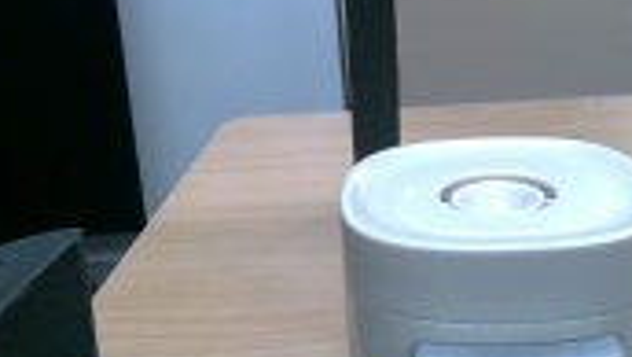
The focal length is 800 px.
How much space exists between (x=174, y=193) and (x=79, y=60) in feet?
3.612

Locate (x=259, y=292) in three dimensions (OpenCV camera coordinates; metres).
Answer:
(-0.027, 0.056, 0.395)

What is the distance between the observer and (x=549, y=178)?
15.0 cm

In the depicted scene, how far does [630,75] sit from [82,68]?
113.1 centimetres

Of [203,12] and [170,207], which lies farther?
[203,12]

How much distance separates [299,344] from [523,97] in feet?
4.869

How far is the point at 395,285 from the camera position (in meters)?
0.135

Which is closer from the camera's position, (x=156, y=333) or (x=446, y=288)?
(x=446, y=288)

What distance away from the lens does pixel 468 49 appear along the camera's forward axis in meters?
1.710

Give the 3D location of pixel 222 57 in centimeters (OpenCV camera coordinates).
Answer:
(-19.4, -25.6, 173.1)

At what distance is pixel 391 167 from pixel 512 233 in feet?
0.118

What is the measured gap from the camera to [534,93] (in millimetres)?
1728

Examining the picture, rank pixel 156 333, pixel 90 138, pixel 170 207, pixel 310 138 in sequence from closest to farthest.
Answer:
pixel 156 333 → pixel 170 207 → pixel 310 138 → pixel 90 138

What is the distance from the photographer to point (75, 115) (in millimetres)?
1599

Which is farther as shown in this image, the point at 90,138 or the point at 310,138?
the point at 90,138

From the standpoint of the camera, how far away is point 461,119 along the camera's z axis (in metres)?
0.640

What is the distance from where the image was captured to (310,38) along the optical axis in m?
1.703

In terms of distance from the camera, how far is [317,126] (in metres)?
0.669

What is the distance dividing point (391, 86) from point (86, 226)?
147.3 centimetres

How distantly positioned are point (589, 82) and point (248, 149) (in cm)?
127.2

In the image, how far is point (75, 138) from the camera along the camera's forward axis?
1613 millimetres

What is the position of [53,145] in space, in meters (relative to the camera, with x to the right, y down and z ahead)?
(-0.508, -0.063, 1.609)

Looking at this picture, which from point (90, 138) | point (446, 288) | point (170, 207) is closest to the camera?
point (446, 288)
